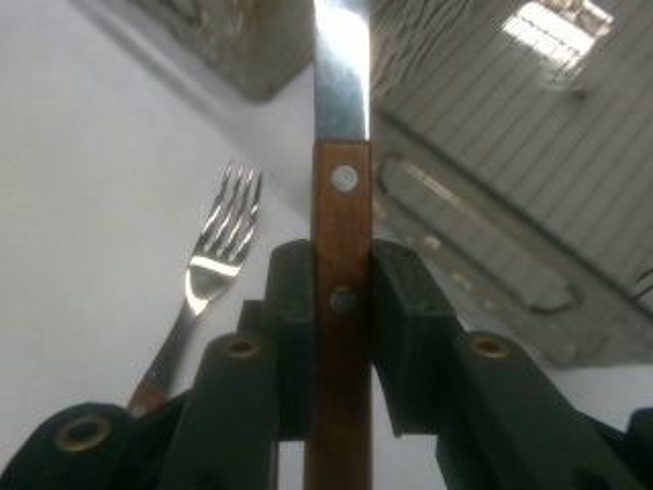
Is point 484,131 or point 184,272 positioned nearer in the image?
point 184,272

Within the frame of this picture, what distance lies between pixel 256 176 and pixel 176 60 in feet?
0.277

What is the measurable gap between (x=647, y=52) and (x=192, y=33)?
0.252m

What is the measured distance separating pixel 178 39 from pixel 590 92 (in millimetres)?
227

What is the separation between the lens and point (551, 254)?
0.717 ft

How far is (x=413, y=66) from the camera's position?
0.774ft

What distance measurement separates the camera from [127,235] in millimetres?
208

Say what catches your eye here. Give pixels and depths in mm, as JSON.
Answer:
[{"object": "knife", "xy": [341, 215], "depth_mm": 84}]

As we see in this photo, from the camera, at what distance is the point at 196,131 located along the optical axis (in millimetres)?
228

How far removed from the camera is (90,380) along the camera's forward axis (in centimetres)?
18.8

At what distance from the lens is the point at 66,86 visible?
231 millimetres

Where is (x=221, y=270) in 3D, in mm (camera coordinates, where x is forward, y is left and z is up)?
(205, 49, -12)

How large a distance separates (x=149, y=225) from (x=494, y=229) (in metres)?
0.167

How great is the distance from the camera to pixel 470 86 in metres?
0.244

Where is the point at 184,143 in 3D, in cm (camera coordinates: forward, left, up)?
(22.5, 7.3, 5.2)

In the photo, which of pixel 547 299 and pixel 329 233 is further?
pixel 547 299

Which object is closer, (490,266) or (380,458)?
(380,458)

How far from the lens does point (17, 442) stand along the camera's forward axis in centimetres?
17.8
